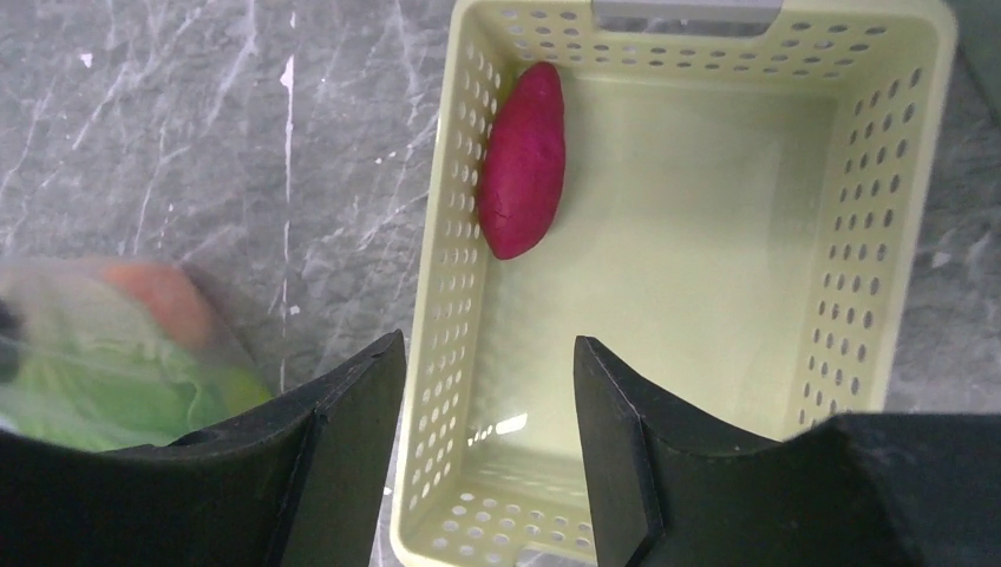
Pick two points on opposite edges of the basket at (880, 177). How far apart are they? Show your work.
Actual span ≈ 21.1 cm
Edges: (421, 255), (903, 308)
Span in the image = √((903 - 421)² + (308 - 255)²) = 485 px
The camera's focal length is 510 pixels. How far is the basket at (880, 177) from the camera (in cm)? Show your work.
Depth = focal length · actual span / span in the image = 510 · 21.1 / 485 = 22.2 cm
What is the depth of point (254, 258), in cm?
36.9
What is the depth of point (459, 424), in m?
0.325
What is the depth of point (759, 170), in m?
0.292
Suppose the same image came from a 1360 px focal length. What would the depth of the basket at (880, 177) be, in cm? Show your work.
Depth = focal length · actual span / span in the image = 1360 · 21.1 / 485 = 59.2 cm
